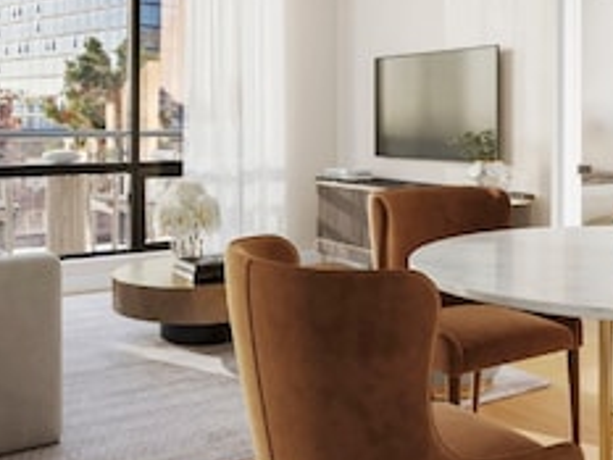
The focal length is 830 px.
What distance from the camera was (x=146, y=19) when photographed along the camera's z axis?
589 cm

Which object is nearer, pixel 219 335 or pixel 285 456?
pixel 285 456

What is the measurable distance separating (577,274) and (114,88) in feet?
15.4

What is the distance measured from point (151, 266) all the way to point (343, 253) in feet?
6.67

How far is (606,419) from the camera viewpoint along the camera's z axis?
1903 mm

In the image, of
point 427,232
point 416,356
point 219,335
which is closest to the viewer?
point 416,356

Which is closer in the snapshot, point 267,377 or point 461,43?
point 267,377

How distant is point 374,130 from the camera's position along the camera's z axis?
6.13m

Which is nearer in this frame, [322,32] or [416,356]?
[416,356]

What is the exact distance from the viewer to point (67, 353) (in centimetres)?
416

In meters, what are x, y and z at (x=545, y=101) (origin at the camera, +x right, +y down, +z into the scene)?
(1.40, -0.75, 4.71)

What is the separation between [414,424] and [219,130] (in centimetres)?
482

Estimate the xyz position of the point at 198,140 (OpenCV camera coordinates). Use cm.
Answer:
(-77, -66, 601)

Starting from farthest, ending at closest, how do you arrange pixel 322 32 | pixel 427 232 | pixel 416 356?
pixel 322 32 > pixel 427 232 > pixel 416 356

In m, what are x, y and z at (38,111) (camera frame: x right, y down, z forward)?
(-1.78, -0.81, 5.61)

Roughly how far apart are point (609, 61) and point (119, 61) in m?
4.82

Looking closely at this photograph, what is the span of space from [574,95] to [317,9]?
251cm

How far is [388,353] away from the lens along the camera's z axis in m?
1.36

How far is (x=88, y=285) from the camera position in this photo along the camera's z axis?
5.72 metres

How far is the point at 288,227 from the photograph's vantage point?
6.44 meters

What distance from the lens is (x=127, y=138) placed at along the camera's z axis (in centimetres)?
593

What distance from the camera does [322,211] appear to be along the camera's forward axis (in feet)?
20.4

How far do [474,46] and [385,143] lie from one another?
1.10m
